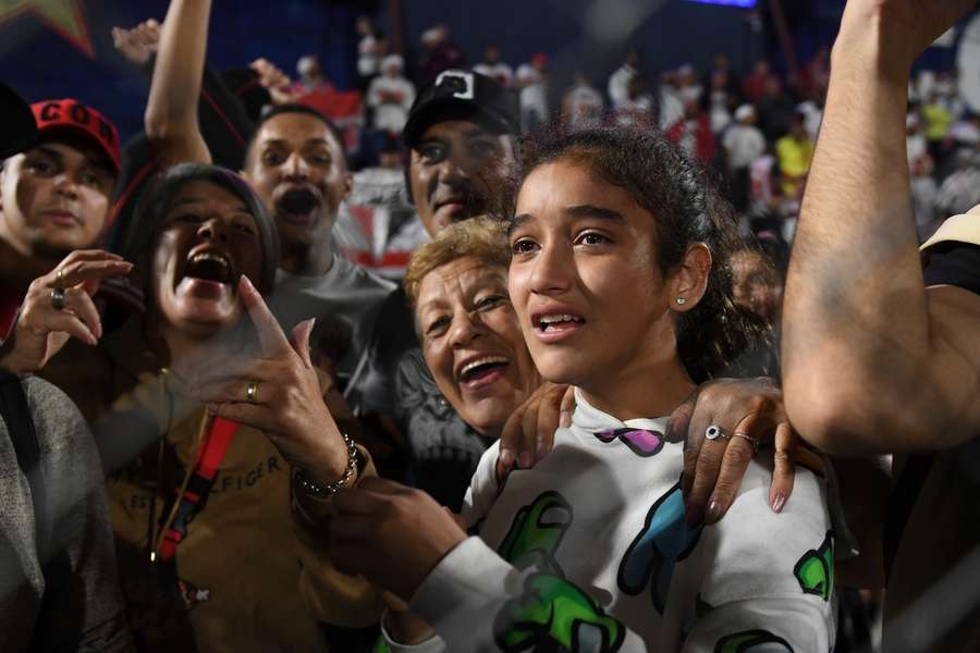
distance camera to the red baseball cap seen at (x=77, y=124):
2422 millimeters
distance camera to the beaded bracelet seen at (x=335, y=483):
2018 millimeters
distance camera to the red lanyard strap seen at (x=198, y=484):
2236 millimeters
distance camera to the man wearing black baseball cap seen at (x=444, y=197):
2530 millimeters
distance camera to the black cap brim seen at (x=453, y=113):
2549 millimeters
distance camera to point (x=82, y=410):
2257 millimeters
